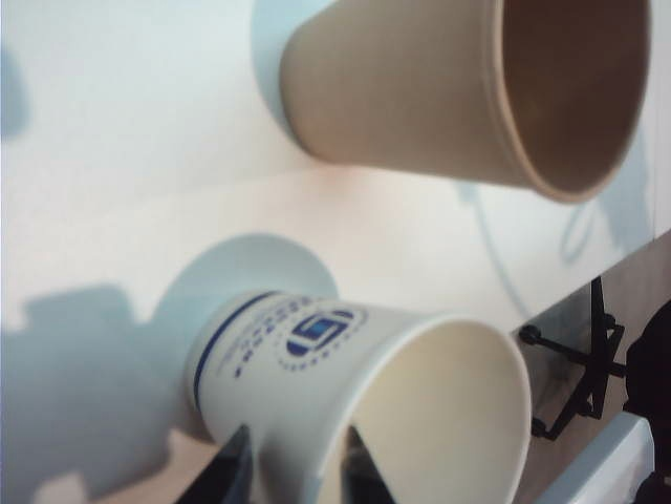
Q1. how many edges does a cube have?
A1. A cube has 12 edges.

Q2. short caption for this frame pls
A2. Two paper cups on a white table

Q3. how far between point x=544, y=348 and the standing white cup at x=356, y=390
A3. 187.4 cm

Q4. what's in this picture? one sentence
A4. A white paper cup with a blue logo and a plain tan cup are on a white surface, with dark gripper tips at the bottom edge and a black chair base on the floor to the right.

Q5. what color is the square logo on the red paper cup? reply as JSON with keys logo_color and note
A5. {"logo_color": "blue", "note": "the cup with the logo is white, not red"}

